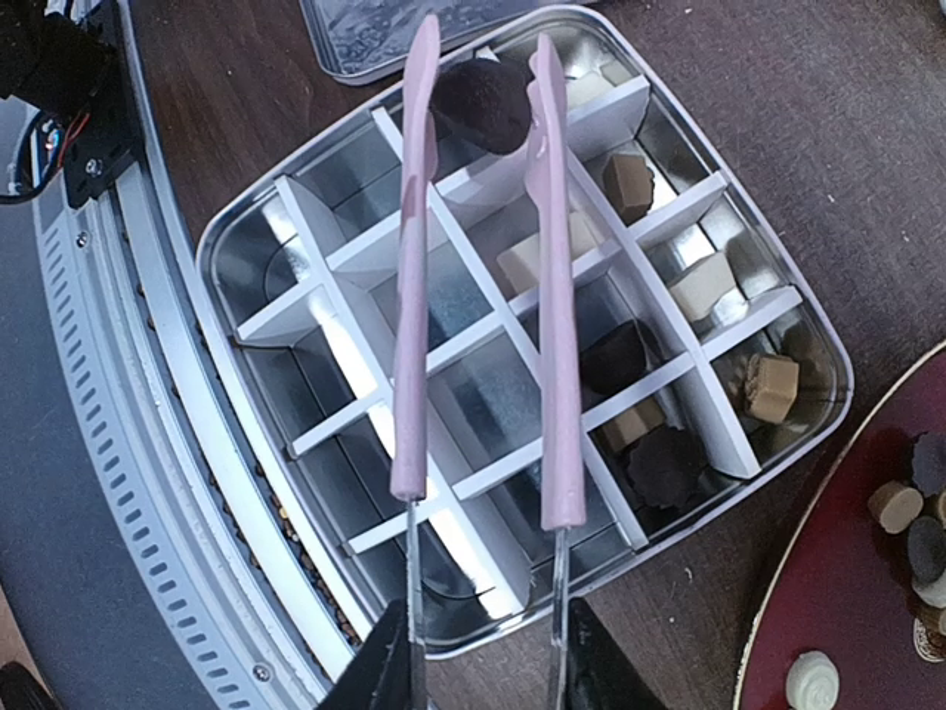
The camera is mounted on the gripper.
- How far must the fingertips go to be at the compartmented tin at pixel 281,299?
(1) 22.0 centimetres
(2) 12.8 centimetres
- 2
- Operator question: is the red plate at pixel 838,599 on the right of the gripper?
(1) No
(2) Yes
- 2
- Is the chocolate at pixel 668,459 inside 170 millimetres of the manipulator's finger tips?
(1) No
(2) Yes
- 2
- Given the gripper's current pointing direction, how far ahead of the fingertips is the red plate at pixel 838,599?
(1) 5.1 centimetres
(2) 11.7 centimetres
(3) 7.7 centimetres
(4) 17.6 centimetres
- 1
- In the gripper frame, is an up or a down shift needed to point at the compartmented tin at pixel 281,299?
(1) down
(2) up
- 2
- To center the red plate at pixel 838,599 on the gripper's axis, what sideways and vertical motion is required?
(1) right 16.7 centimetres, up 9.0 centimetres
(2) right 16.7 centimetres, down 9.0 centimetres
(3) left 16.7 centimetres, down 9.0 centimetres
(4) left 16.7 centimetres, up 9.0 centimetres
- 2
